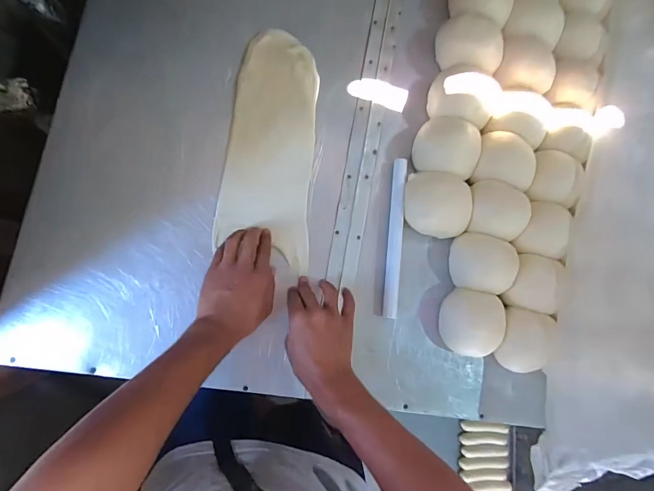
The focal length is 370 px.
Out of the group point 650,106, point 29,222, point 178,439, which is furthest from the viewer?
point 650,106

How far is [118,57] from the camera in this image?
0.51 meters

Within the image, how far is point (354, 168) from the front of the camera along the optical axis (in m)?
0.59

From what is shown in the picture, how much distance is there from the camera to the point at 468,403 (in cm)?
60.5

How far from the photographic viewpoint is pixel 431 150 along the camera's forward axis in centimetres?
57.7

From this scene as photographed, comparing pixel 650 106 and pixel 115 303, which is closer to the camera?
pixel 115 303

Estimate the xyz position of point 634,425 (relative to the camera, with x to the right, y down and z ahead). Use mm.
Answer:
(510, 298, 609)

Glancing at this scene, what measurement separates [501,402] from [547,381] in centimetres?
8.1

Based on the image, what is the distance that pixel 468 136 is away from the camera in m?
0.57

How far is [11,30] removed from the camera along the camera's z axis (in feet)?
1.91

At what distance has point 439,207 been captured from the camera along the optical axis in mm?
586

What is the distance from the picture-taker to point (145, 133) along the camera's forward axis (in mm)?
509

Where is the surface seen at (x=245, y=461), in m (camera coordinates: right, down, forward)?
(-0.110, 0.292, 0.497)

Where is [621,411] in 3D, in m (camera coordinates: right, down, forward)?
(0.484, 0.272, 0.604)

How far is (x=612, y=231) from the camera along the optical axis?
1.921 ft

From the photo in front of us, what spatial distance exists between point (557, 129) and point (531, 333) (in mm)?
347

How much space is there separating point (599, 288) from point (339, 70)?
538mm

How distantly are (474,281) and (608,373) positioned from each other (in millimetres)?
252

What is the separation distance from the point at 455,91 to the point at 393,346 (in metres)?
0.41

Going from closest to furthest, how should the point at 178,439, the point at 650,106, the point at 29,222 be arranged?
1. the point at 29,222
2. the point at 178,439
3. the point at 650,106

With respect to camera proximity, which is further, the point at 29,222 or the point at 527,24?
the point at 527,24

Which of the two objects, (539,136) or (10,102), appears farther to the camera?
(539,136)

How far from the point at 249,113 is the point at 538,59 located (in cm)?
50.5
